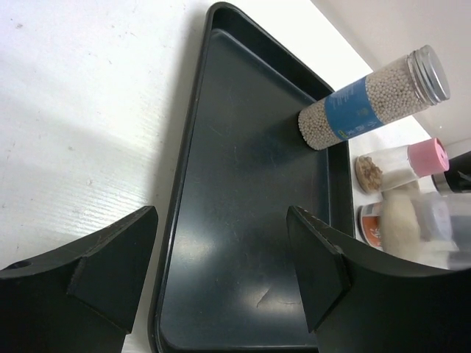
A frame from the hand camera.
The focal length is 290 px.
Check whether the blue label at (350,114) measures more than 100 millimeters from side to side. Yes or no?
No
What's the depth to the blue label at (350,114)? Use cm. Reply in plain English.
From the lens, the blue label at (350,114) is about 31.3 centimeters away.
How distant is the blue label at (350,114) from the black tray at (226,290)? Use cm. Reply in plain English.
The straight-line distance between the black tray at (226,290) and the blue label at (350,114) is 22.6 centimeters.
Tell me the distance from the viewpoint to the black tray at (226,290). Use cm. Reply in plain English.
The black tray at (226,290) has a depth from the camera of 23.3 centimeters.
